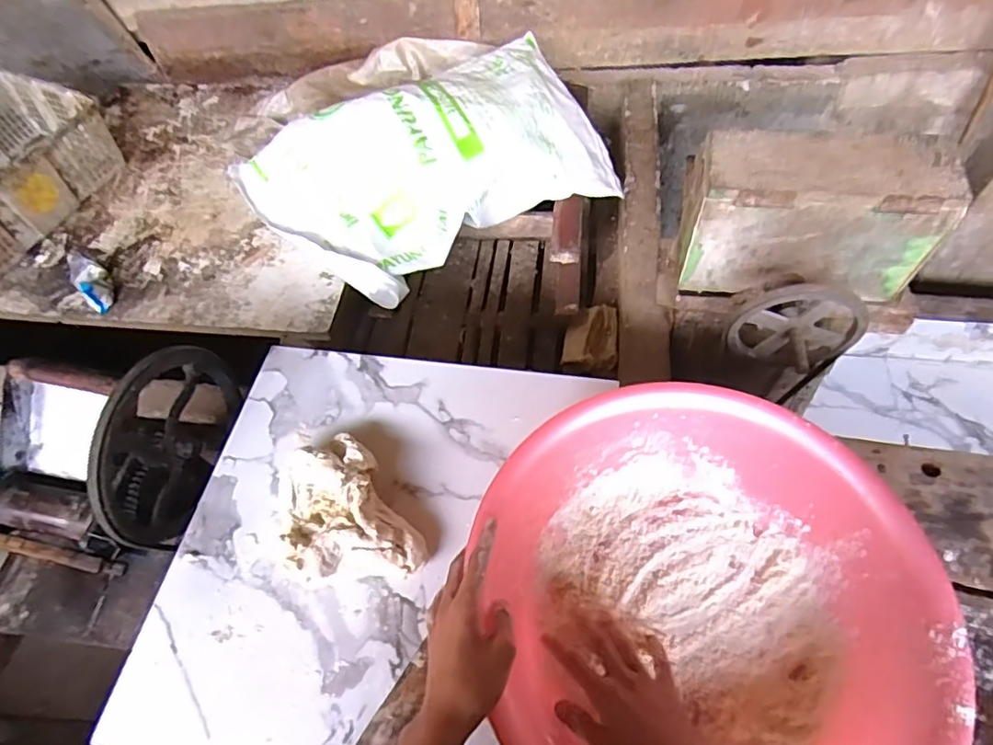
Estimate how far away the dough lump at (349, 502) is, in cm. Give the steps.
Opposite edges: (279, 537), (423, 537)
Actual size ≈ 16.3 cm
Size in pixels = 423 - 279 = 144 px
Focal length ≈ 590 px
Distance from the camera = focal length × actual size / size in pixels = 590 × 16.3 / 144 = 66.8 cm
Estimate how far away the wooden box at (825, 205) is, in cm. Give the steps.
Opposite edges: (683, 201), (964, 216)
Actual size ≈ 44.4 cm
Size in pixels = √((964 - 683)² + (216 - 201)²) = 281 px
Distance from the camera = focal length × actual size / size in pixels = 590 × 44.4 / 281 = 93.2 cm
